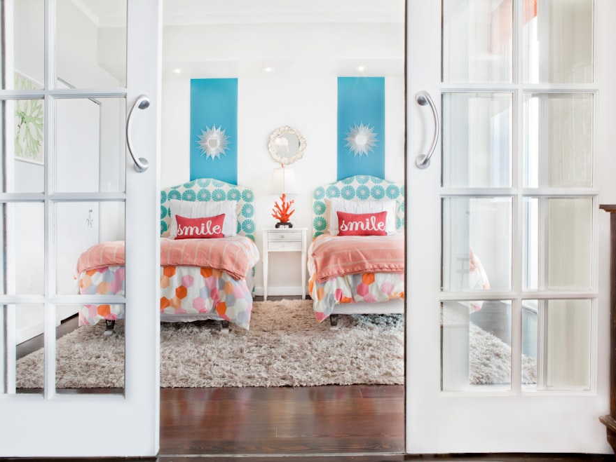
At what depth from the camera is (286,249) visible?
414cm

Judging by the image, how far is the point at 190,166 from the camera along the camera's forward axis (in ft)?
14.7

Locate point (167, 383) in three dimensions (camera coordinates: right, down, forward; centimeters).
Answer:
(-68, 73, 185)

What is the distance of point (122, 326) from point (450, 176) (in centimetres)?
116

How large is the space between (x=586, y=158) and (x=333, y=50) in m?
3.17

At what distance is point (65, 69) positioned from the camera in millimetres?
1250

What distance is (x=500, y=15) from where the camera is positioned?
4.26 feet

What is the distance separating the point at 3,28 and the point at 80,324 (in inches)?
39.4

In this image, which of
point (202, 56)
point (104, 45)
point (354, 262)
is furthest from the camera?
point (202, 56)

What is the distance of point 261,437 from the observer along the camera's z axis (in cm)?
139

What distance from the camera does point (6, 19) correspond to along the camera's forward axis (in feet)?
4.07

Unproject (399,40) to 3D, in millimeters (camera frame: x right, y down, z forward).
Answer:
(907, -1909, 3959)

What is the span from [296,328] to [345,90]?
292 centimetres

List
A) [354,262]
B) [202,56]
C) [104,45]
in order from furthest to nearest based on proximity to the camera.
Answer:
[202,56], [354,262], [104,45]

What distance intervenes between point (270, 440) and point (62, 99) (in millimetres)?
1343

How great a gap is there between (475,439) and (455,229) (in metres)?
0.67

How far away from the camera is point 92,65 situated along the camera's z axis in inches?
47.9

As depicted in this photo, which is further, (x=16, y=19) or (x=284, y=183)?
(x=284, y=183)

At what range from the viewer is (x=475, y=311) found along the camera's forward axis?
1305 mm

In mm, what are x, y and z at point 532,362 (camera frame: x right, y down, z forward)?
(731, 428, 1309)

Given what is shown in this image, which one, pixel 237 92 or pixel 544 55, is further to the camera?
pixel 237 92

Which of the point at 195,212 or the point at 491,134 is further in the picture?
the point at 195,212

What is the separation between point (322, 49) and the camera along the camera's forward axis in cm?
397
